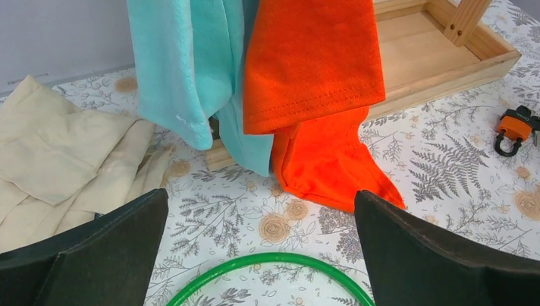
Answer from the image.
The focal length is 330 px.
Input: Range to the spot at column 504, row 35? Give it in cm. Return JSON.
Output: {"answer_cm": 68.3}
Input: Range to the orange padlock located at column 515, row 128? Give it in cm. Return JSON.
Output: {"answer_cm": 51.4}
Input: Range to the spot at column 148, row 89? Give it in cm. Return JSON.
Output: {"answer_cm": 20.7}
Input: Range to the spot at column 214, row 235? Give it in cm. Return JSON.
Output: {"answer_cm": 41.6}
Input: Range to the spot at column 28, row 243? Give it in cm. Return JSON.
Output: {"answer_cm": 34.4}
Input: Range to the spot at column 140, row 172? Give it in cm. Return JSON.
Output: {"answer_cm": 42.2}
